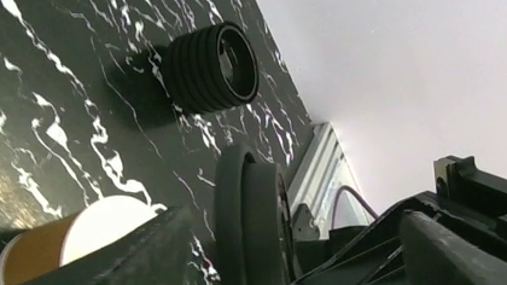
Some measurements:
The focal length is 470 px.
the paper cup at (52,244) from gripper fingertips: 207 mm
